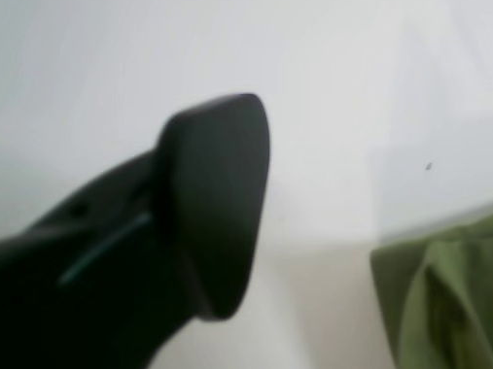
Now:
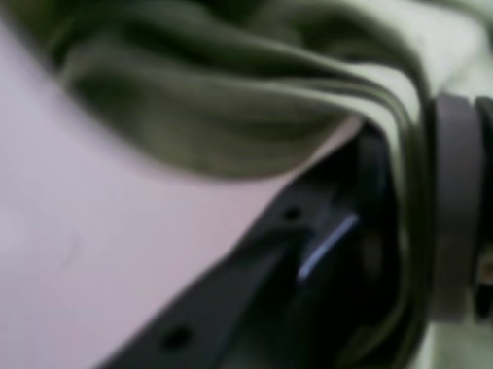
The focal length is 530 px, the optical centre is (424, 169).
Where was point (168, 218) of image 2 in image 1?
out of view
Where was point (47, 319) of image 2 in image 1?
[397, 219]
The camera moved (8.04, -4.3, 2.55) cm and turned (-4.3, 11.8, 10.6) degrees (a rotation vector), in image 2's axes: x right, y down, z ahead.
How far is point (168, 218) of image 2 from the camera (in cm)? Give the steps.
In image 1: out of view, so can't triangulate
Estimated depth ≈ 18.5 cm
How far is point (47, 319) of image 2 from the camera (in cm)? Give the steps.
In image 1: (397, 219)
Lens distortion: small
Corrected for the turn = (397, 219) rotated by (4.3, -11.8, -10.6) degrees = (292, 195)
Shift in x = 292 − 47 = 245 px
Pixels from centre = 292 − 424 = -132 px
Depth = (focal length × move right − pixels from centre × move ahead) / shift = (530 × 8.04 − (-132) × 2.55) / 245 = (4261.2 − (-336.6)) / 245 = 4597.8 / 245 = 18.8 cm
